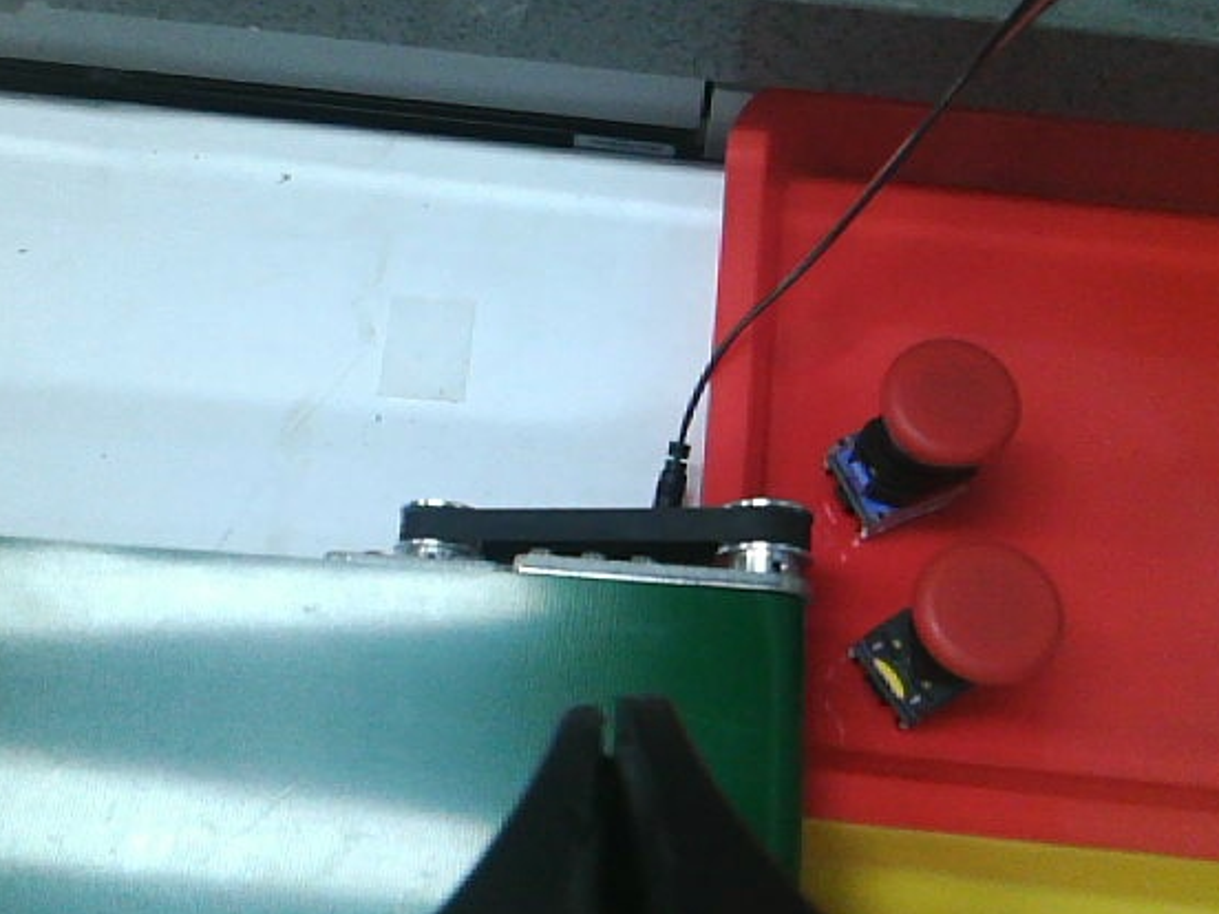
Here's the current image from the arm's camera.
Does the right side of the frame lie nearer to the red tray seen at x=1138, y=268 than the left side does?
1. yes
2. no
1
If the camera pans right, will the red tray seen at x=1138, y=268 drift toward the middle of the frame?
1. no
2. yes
2
